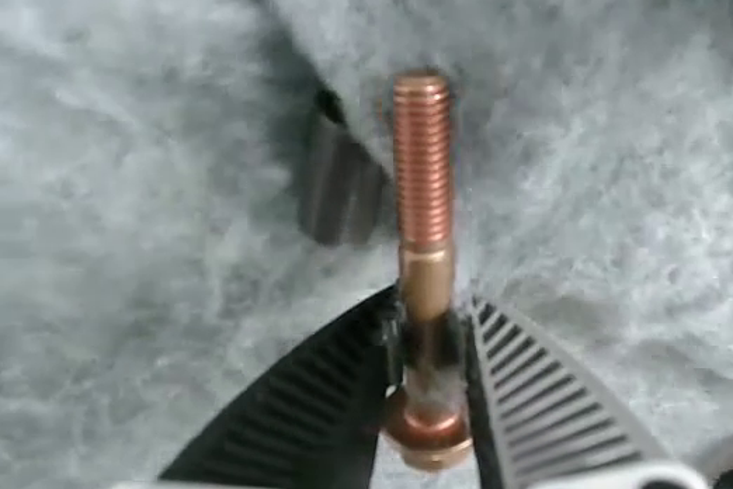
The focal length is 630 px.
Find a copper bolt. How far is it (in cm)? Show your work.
Location: (426, 425)
Opposite edges: (406, 75), (430, 469)
Size in pixels = sqrt((430 - 406)^2 + (469 - 75)^2) = 395 px
Physical size: about 7.7 cm
Distance = focal length * physical size / size in pixels = 630 * 7.7 / 395 = 12.3 cm
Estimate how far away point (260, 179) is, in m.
0.145
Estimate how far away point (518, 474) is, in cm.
8.0
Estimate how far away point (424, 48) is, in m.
0.128
